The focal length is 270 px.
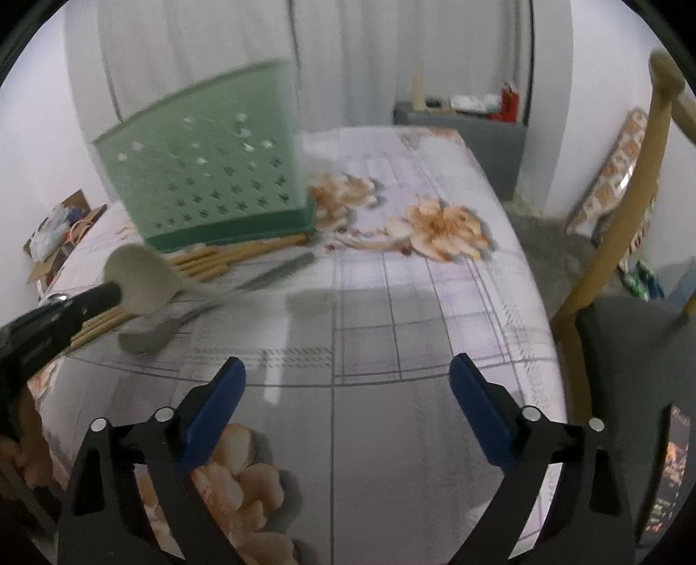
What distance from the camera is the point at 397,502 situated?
88mm

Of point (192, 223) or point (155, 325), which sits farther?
point (192, 223)

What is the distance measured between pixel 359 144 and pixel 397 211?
0.208 metres

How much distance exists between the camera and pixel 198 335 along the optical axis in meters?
0.161

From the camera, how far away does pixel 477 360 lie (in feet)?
0.431

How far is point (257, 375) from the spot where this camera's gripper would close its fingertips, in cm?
5.3

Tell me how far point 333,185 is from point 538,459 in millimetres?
288

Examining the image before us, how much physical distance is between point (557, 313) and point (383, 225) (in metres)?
0.262

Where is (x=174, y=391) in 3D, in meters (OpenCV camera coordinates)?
(-0.106, 0.065, 0.133)

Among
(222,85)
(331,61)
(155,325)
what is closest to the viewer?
(222,85)

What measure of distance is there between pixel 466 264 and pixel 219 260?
0.192 metres

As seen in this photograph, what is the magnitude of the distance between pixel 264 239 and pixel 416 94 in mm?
1035

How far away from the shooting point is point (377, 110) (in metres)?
1.006

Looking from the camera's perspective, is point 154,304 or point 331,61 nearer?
point 154,304

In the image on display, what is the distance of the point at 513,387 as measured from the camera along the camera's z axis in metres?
0.117

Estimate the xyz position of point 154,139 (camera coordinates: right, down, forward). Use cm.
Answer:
(-15.3, -11.9, 15.0)

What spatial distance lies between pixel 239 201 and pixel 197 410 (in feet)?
0.589

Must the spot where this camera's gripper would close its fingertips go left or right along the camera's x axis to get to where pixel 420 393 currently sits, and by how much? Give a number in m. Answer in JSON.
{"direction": "right", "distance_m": 0.037}

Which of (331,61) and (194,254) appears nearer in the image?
(194,254)

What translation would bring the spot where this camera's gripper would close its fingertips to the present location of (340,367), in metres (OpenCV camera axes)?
(-0.003, 0.006, 0.010)

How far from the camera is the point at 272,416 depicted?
0.403ft

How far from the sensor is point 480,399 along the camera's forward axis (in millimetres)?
75

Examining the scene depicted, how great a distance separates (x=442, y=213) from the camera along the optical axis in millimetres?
222

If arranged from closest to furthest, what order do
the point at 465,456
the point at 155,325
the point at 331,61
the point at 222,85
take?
the point at 465,456 → the point at 222,85 → the point at 155,325 → the point at 331,61

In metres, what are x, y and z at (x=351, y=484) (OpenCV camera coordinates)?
(0.003, 0.089, 0.097)

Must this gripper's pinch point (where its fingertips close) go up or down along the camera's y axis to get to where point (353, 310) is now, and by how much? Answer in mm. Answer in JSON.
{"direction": "up", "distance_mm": 23}

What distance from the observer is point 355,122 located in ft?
3.411
